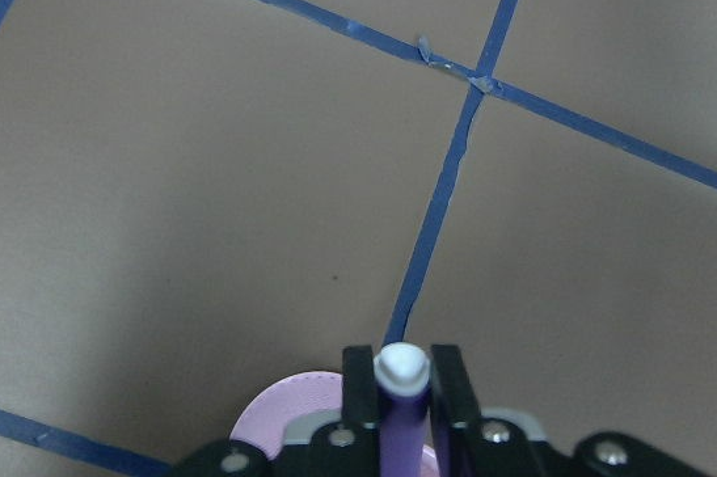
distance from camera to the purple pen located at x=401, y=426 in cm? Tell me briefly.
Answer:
15cm.
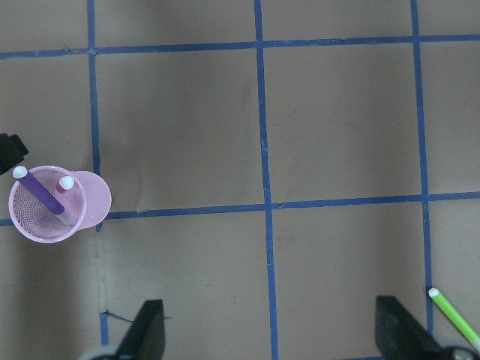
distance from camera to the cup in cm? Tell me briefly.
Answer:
44cm.
